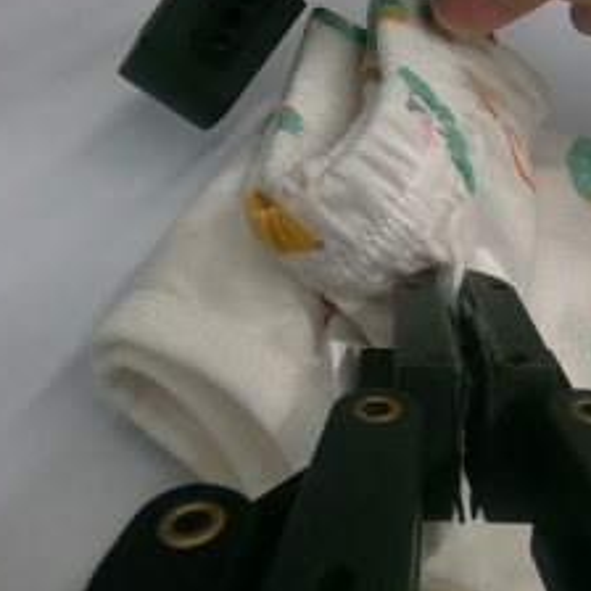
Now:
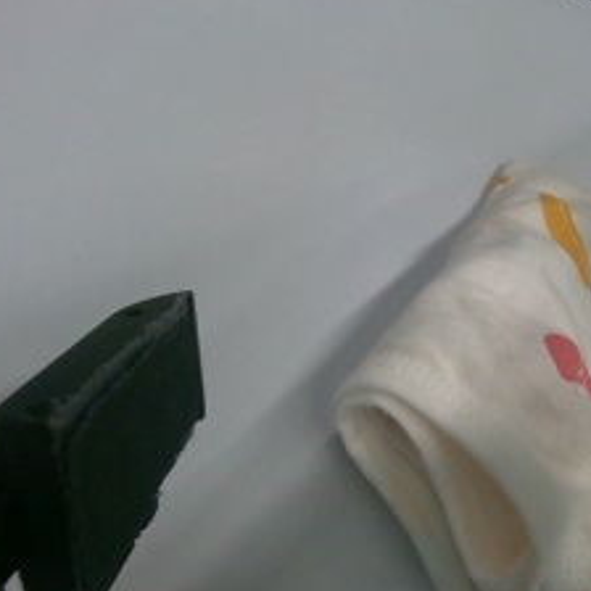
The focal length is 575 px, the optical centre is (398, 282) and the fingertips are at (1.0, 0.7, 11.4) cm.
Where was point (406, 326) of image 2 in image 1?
[150, 260]
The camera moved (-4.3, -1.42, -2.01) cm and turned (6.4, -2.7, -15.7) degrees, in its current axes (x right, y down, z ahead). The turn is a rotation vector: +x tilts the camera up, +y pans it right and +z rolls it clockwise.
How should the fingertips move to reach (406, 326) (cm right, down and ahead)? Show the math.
In image 1: (150, 260)
Lens distortion: small
Corrected for the turn = (150, 260) rotated by (-6.4, 2.7, 15.7) degrees = (188, 262)
Parallax in x = 188 − 406 = -218 px
Pixels from centre = 188 − 398 = -210 px
Depth = (focal length × move right − pixels from centre × move ahead) ÷ parallax = (575 × (-4.3) − (-210) × (-2.01)) ÷ (-218) = (-2472.5 − 422.1) ÷ (-218) = -2894.6 ÷ (-218) = 13.3 cm
Right of the camera = (x − centre x) × depth ÷ focal length = (406 − 398) × 13.3 ÷ 575 = 0.2 cm
Down from the camera = (y − centre y) × depth ÷ focal length = (326 − 282) × 13.3 ÷ 575 = 1.0 cm
From the fingertips = (right, down, depth) − fingertips = (0.2, 1.0, 13.3) − (1.0, 0.7, 11.4) = (-0.8, 0.3, 1.9) cm
Between the fingers? no
